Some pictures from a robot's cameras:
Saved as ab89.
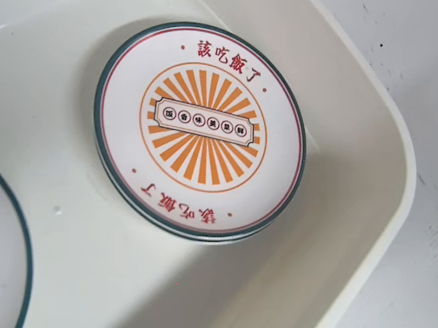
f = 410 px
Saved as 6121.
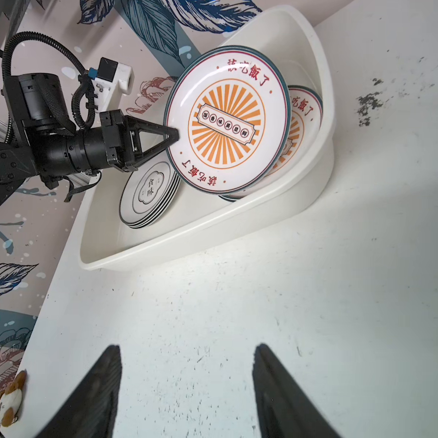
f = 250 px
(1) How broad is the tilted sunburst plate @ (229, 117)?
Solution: 6.3 in
